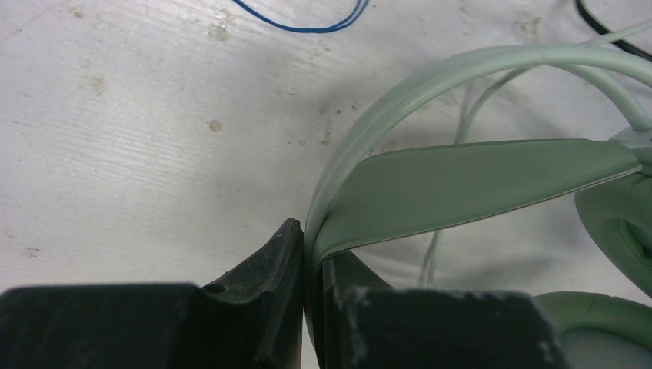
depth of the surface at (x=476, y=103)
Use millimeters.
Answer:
202
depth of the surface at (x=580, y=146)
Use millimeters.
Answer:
117
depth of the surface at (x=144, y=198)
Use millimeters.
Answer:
187
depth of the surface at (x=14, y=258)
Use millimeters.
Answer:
185
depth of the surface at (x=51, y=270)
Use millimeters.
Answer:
191
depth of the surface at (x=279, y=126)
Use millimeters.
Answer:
186
